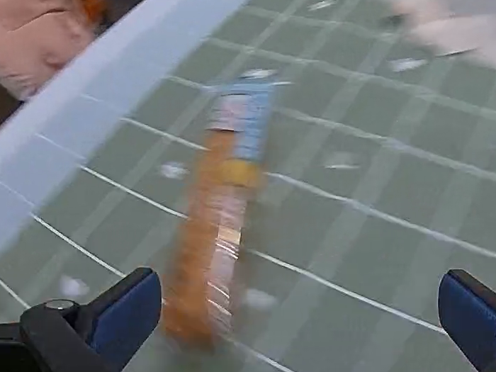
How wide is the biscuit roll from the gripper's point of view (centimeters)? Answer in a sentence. I'd say 3.1 centimetres.
